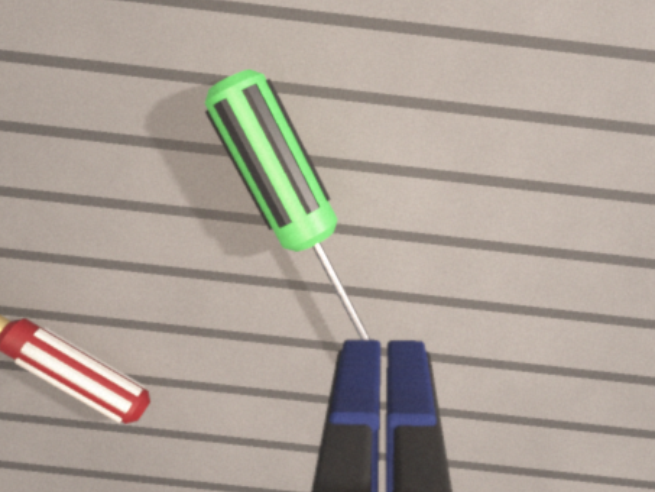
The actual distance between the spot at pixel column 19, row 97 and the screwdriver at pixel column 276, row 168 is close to 9.2 centimetres.
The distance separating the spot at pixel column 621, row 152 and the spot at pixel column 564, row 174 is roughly 1.9 centimetres.
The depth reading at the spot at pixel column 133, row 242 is 21.3 centimetres.
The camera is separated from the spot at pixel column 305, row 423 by 22.7 centimetres.
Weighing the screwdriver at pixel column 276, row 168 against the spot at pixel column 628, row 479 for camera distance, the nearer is the screwdriver at pixel column 276, row 168.
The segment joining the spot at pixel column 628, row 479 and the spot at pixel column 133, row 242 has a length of 20.8 centimetres.
